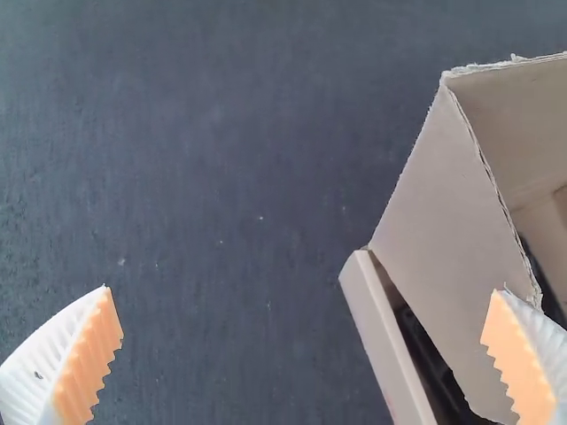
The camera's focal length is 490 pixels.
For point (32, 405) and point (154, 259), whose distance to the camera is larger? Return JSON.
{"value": "point (154, 259)"}

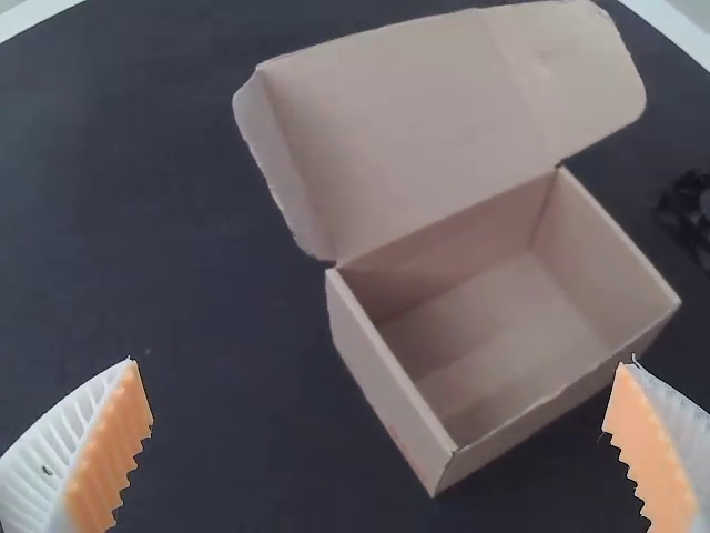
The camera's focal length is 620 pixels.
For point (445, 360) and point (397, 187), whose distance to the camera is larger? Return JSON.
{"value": "point (445, 360)"}

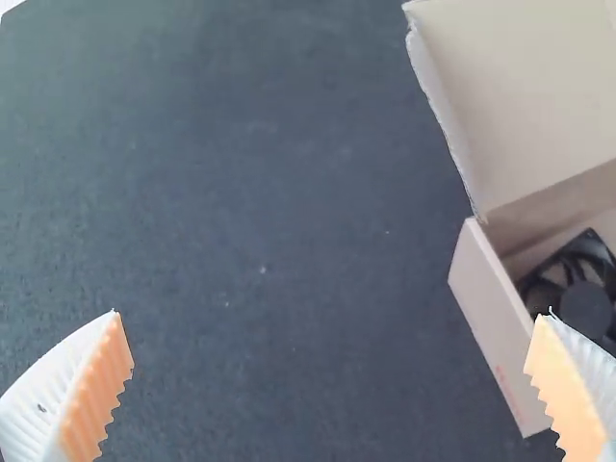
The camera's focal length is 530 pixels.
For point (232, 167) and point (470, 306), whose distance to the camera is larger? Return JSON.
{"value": "point (232, 167)"}

